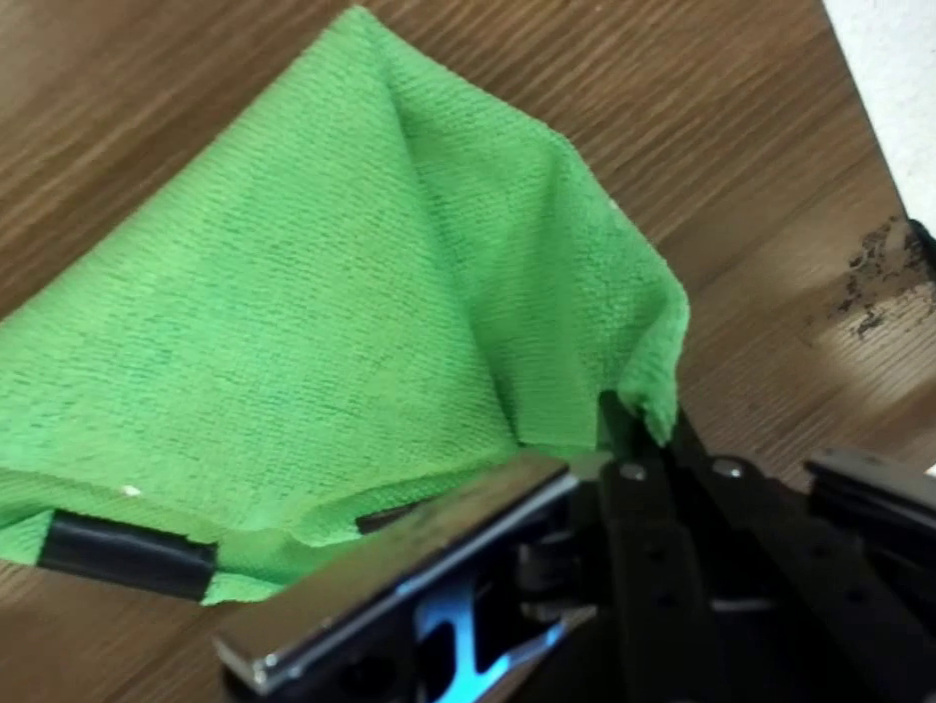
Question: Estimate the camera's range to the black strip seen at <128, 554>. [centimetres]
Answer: 22.7 centimetres.

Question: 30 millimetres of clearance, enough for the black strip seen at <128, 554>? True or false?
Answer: true

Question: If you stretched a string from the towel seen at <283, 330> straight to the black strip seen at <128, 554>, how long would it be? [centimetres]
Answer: ~8.8 centimetres

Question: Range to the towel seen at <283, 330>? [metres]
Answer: Its depth is about 0.211 metres.

